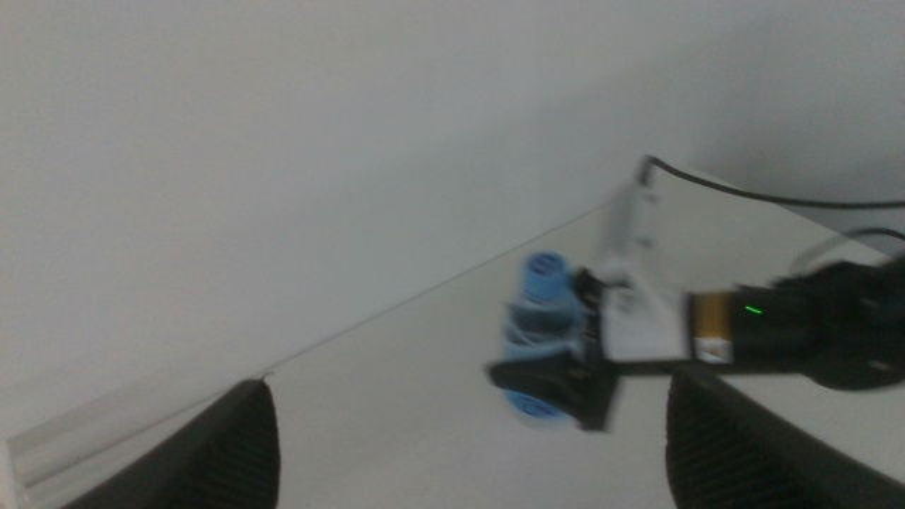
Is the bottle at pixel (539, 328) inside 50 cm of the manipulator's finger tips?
Yes.
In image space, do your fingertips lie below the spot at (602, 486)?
No.
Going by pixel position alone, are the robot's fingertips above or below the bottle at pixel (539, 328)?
Below.
